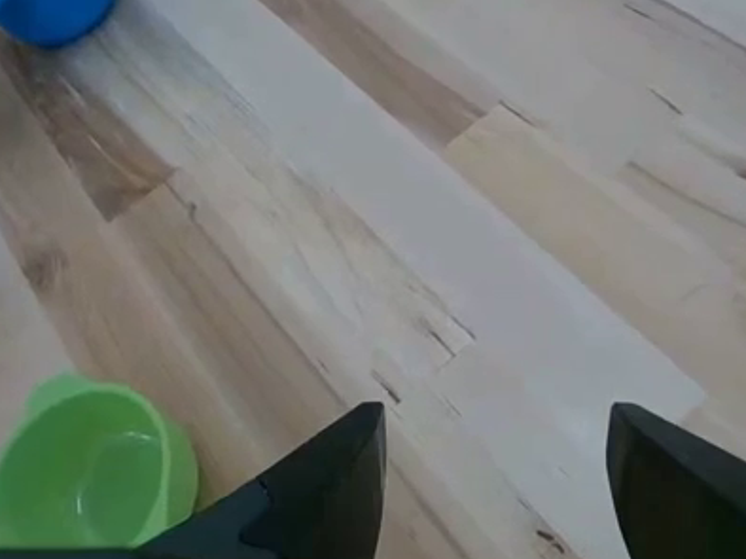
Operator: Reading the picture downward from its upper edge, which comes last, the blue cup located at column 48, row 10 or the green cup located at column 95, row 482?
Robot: The green cup
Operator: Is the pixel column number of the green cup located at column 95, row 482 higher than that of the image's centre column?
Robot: No
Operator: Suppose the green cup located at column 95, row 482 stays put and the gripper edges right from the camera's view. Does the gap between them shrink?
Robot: No
